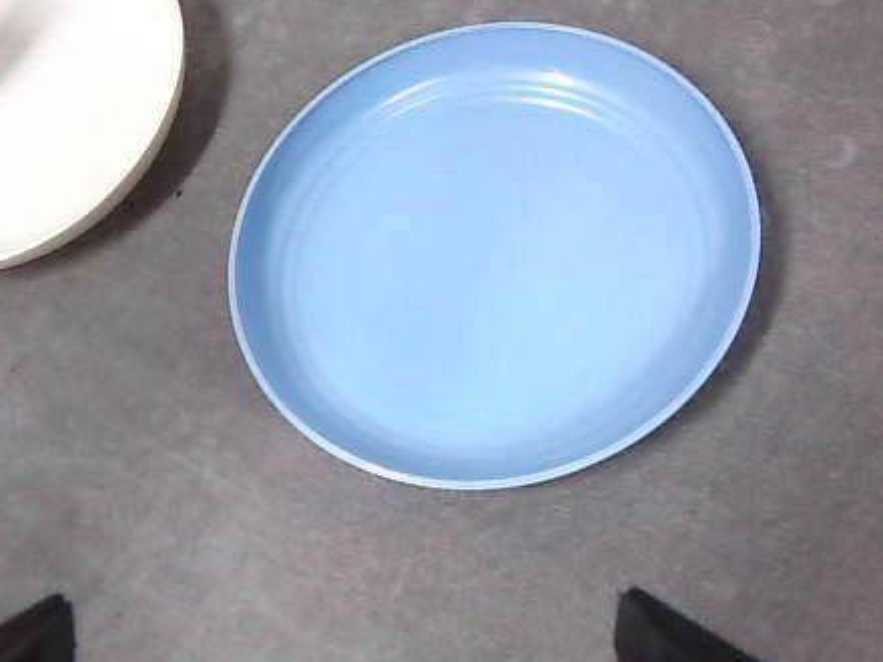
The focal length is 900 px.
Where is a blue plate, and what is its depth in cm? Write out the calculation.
Pixel: (494, 253)
Edges: (229, 256), (759, 256)
Span in the image = 759 - 229 = 530 px
Real span ≈ 19.9 cm
Distance from the camera = focal length × real span / span in the image = 900 × 19.9 / 530 = 33.8 cm
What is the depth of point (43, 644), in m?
0.110
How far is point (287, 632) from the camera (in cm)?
33.5
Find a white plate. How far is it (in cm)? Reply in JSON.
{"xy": [9, 95], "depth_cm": 45.4}
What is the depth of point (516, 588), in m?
0.322
